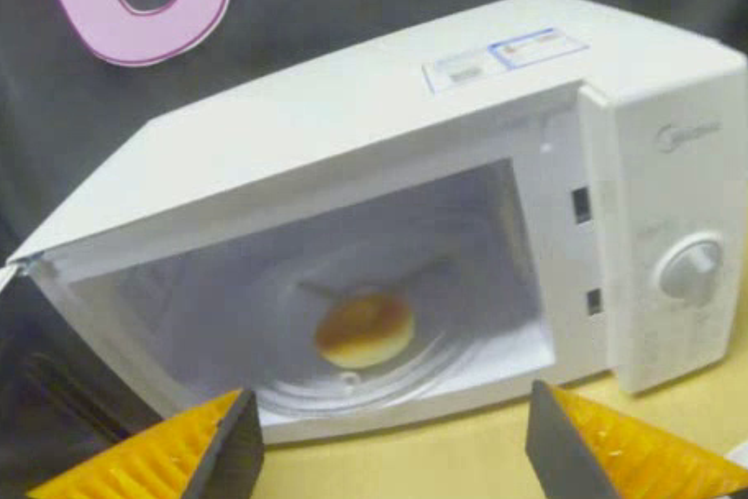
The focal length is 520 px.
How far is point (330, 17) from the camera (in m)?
0.60
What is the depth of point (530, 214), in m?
0.25
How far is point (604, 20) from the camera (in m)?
0.30
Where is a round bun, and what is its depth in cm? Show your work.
Location: (363, 329)
Opposite edges: (315, 347), (412, 315)
Span in pixels = √((412 − 315)² + (347 − 315)²) = 102 px
Actual span ≈ 8.2 cm
Distance = focal length × actual span ÷ span in pixels = 520 × 8.2 ÷ 102 = 41.8 cm
